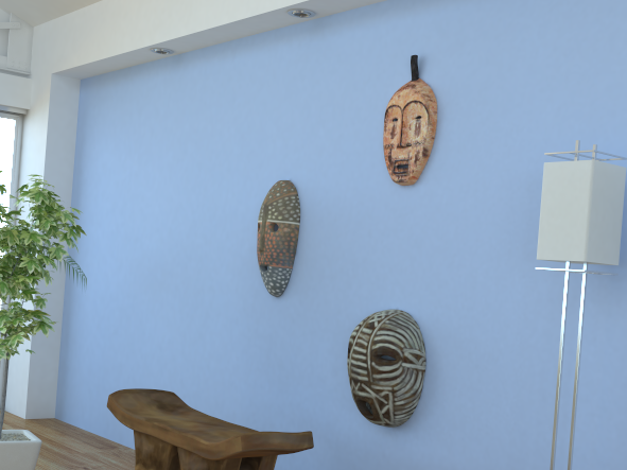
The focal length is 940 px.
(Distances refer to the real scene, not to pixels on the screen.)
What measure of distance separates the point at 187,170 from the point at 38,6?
5.78 feet

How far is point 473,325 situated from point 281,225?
3.75 feet

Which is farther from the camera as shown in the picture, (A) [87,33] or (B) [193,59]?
(A) [87,33]

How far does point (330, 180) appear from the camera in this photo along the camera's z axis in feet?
13.5

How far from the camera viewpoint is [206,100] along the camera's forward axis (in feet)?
16.2

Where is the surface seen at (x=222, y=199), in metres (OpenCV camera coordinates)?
(-0.46, -0.18, 4.74)

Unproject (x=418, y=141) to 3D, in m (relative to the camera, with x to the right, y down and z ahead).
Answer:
(0.40, -0.36, 3.66)

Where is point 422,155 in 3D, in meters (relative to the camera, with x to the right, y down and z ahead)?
(0.42, -0.30, 3.65)

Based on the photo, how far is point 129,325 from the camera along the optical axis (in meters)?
5.35

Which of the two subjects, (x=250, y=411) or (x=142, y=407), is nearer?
(x=142, y=407)

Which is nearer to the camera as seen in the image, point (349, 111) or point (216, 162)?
point (349, 111)

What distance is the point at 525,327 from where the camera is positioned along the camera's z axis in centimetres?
324

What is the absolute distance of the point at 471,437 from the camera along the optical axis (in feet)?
11.1

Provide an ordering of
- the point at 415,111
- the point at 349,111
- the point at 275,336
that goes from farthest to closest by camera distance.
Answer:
the point at 275,336 > the point at 349,111 > the point at 415,111

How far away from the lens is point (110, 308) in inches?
218

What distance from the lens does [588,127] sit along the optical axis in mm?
3126

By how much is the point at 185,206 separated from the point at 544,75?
230 centimetres

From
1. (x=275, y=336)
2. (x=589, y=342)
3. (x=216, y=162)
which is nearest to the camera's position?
(x=589, y=342)

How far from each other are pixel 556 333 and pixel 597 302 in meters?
0.19

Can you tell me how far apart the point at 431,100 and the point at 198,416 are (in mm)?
1568

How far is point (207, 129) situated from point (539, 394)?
242 cm

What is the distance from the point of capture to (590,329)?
9.99ft

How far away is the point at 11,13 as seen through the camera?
20.2ft
